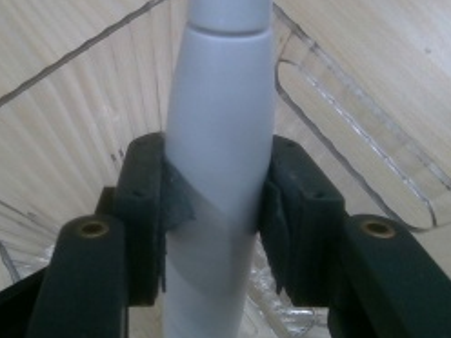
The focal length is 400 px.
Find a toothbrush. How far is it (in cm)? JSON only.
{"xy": [220, 99], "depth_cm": 7.9}
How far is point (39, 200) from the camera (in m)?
0.192
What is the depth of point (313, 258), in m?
0.075
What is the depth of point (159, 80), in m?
0.220
